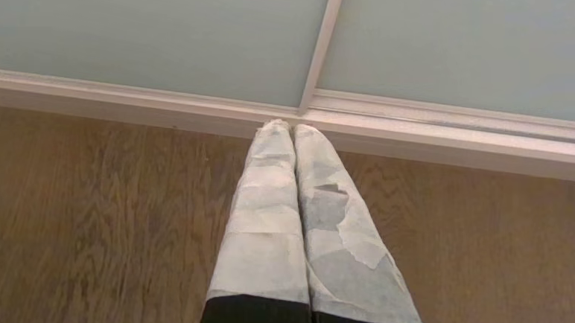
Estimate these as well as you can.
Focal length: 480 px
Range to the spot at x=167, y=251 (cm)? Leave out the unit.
68.0
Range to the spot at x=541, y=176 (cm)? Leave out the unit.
82.0
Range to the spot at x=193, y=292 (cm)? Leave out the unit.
66.0
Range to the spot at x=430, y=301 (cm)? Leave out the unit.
70.6
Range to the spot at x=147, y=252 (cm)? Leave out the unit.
67.6
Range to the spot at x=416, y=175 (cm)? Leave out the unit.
79.1
